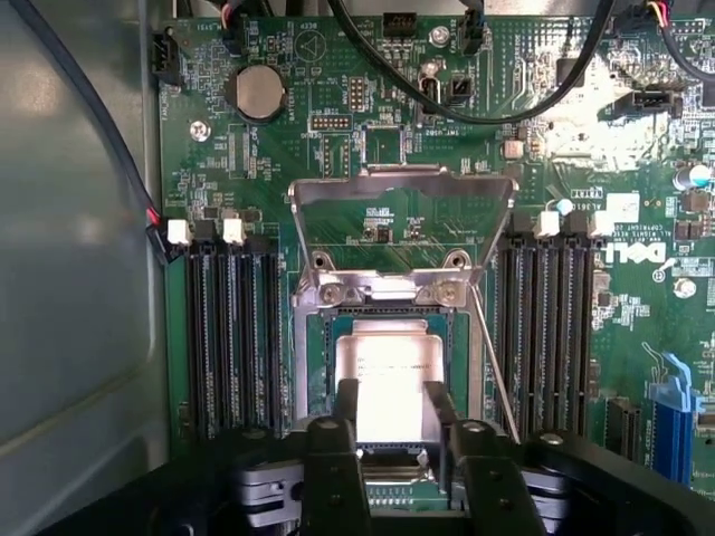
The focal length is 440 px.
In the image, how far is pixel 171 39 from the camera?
168mm

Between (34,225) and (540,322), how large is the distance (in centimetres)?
17.3

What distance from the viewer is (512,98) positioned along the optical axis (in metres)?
0.173

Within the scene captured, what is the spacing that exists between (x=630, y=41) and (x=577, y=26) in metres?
0.022

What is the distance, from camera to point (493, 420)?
18.0 cm

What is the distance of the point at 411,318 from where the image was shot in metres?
0.173

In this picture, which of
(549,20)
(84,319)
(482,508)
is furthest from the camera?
(549,20)

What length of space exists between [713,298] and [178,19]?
9.62 inches

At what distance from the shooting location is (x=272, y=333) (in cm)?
17.8

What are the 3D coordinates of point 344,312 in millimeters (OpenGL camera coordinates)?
(-5, -15, -175)

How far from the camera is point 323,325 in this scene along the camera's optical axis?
178 millimetres

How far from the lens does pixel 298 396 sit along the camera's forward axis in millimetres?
181

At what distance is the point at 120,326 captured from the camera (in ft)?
0.498

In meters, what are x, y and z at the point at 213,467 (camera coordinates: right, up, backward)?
(-0.030, -0.040, -0.091)

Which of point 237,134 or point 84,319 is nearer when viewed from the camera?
point 84,319

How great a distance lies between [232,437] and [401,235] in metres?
0.103

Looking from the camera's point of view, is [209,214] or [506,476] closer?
[506,476]

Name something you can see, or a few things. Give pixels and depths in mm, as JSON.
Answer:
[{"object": "board", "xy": [279, 156], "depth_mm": 176}, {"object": "cpu", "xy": [388, 374], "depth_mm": 173}]
